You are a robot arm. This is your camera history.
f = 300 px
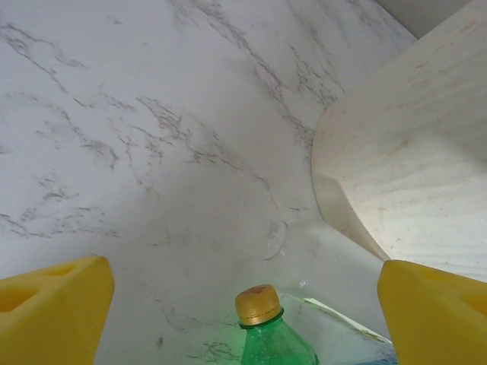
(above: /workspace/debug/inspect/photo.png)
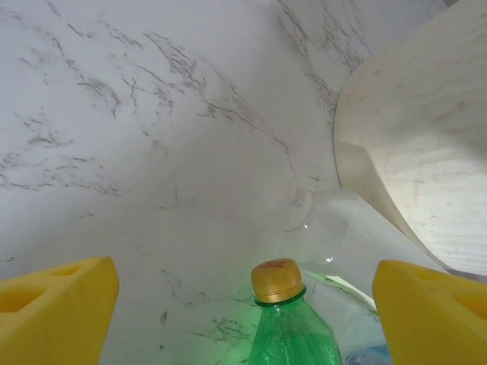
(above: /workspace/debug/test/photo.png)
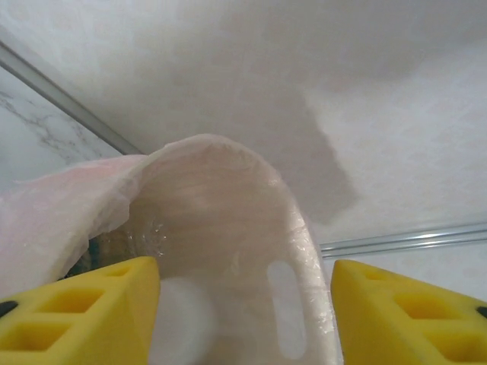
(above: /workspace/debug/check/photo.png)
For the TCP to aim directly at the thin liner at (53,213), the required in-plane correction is 6.4 cm to the left and 1.5 cm up.
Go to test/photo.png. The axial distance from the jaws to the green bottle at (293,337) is 3.4 cm.
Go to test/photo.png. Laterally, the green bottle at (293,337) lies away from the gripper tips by 2.7 cm to the right.
